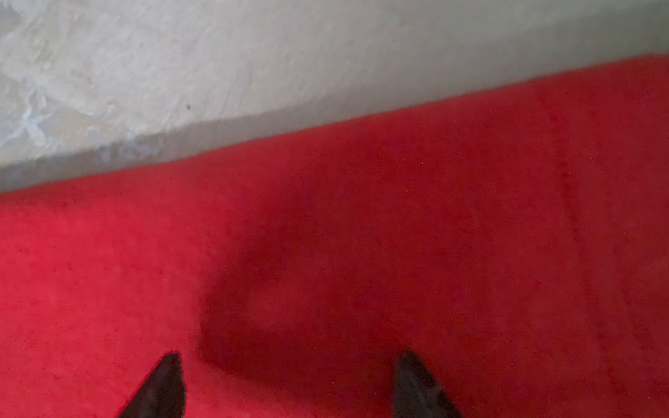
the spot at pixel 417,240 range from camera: 4 in.
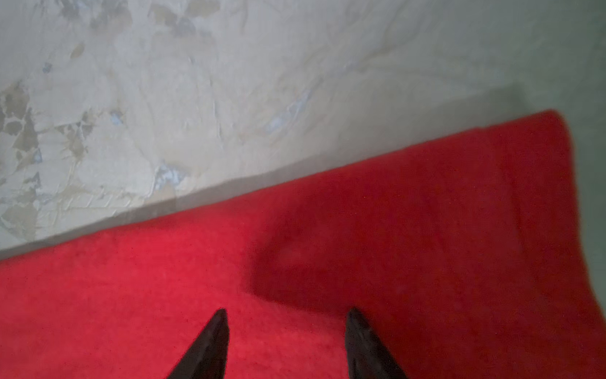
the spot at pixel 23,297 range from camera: 5 in.
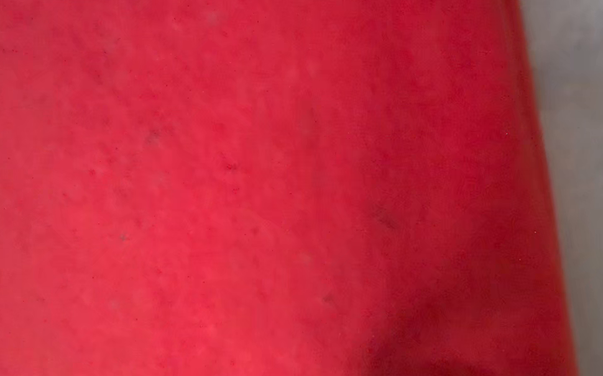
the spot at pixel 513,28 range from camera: 3 in.
